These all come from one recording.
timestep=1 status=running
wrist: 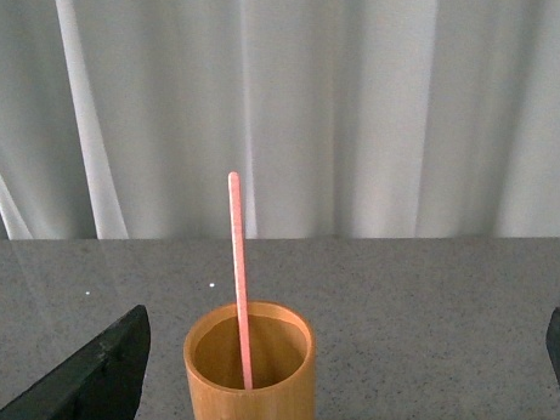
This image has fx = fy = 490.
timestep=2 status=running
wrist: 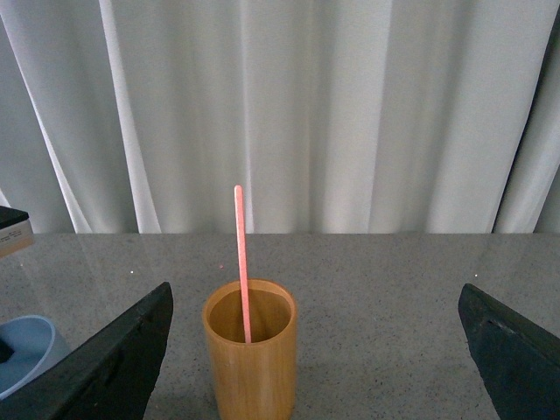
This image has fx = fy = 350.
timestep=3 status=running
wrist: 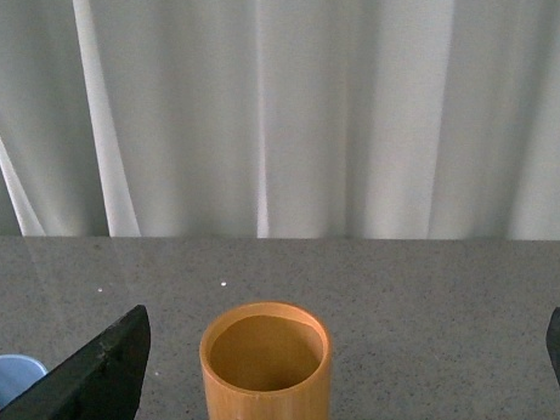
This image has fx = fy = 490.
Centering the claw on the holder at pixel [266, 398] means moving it 26 mm to the left and 154 mm down.
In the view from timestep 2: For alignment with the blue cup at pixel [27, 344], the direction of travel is left.
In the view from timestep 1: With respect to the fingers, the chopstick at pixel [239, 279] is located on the left.
